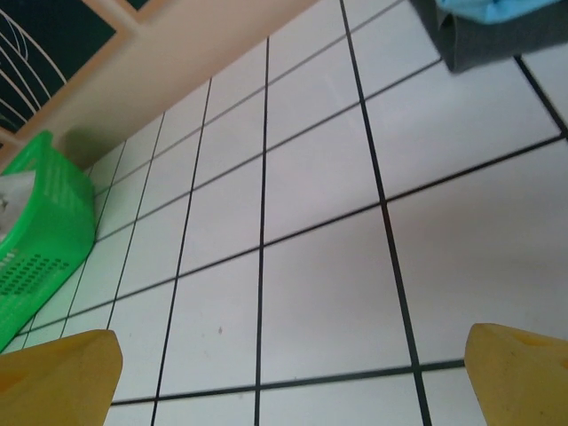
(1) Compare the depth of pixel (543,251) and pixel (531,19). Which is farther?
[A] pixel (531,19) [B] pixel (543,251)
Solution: [A]
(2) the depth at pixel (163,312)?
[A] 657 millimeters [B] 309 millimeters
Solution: [B]
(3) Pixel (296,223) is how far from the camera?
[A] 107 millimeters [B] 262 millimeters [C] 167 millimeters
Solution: [B]
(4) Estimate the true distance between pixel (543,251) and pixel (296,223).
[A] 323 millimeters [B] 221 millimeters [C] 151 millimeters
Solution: [C]
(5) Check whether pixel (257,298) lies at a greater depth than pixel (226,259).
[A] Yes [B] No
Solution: [B]
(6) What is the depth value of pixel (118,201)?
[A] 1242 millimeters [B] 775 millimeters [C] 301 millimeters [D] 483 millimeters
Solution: [D]
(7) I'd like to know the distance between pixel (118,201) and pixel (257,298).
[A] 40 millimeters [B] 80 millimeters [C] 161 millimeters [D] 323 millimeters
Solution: [D]
